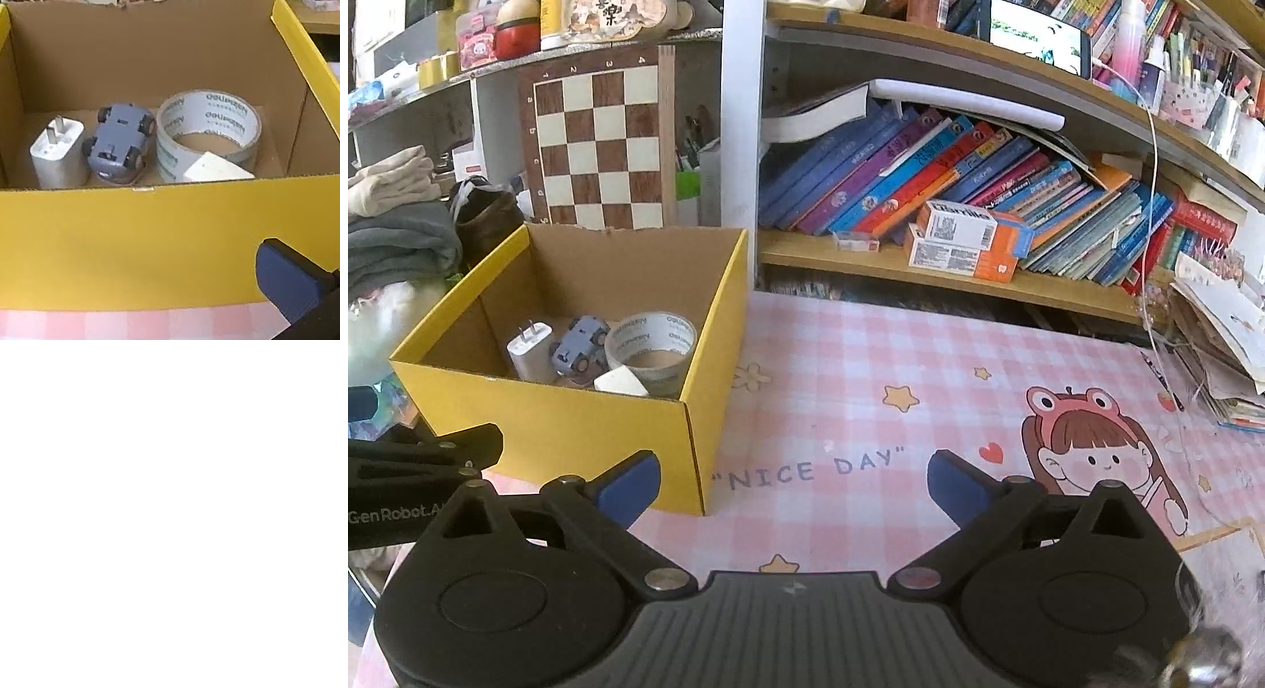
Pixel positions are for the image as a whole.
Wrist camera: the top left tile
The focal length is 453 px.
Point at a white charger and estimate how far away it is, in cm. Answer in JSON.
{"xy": [56, 150], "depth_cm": 31.7}
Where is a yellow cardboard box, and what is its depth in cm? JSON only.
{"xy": [149, 238], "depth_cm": 21.9}
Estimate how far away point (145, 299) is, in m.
0.261
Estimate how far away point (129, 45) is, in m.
0.385
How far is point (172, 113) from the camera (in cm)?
37.1
